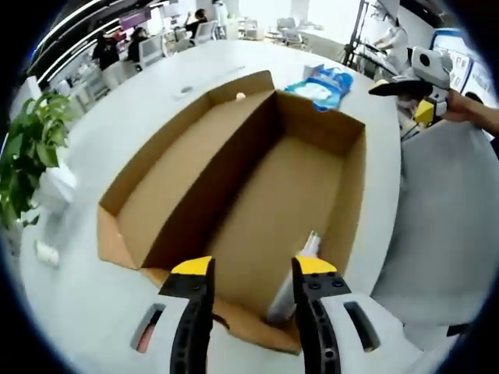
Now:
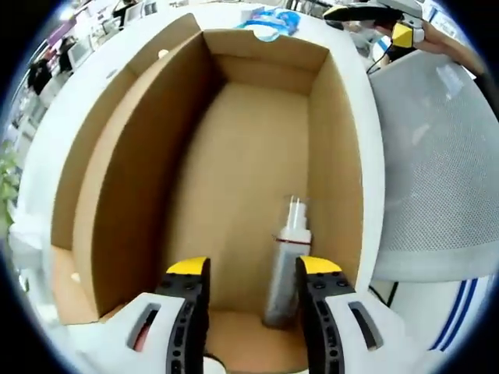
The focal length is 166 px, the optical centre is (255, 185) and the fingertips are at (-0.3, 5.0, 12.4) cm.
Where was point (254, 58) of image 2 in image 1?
[309, 120]
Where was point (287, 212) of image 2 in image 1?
[305, 241]
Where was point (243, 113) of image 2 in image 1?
[294, 163]
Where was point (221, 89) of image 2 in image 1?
[281, 140]
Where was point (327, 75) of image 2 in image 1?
[359, 146]
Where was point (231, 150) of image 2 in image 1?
[279, 189]
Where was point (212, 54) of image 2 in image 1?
[279, 110]
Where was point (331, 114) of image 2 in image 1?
[355, 178]
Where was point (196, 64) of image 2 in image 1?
[266, 116]
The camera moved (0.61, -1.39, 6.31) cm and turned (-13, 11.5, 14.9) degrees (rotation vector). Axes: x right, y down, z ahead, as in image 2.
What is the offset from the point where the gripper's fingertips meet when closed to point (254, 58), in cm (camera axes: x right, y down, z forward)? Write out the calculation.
Match in image 1: (309, 120)
Lens distortion: too large to triangulate
Depth: about 15.9 cm
Right of the camera: about -0.1 cm
Down from the camera: about -15.8 cm
Offset = (right, down, depth) - fingertips = (-0.1, -15.8, 15.9) - (-0.3, 5.0, 12.4) = (0.2, -20.8, 3.5) cm
Would closing now pinch that exact spot? no
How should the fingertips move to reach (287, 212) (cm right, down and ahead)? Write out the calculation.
Match in image 1: (305, 241)
Lens distortion: too large to triangulate
Depth: about 14.6 cm
Right of the camera = (x - centre x) * depth / focal length = (287 - 255) * 14.6 / 166 = 2.8 cm
Down from the camera = (y - centre y) * depth / focal length = (212 - 185) * 14.6 / 166 = 2.4 cm
Offset = (right, down, depth) - fingertips = (2.8, 2.4, 14.6) - (-0.3, 5.0, 12.4) = (3.1, -2.6, 2.2) cm
Would closing now pinch that exact spot? no
